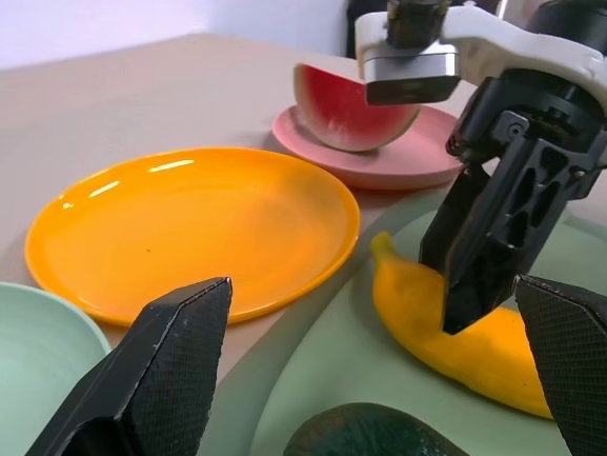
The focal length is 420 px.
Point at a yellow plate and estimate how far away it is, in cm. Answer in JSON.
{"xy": [189, 226], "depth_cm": 28.4}
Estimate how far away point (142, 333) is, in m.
0.07
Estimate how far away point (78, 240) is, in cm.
25.7
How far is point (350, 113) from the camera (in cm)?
36.9
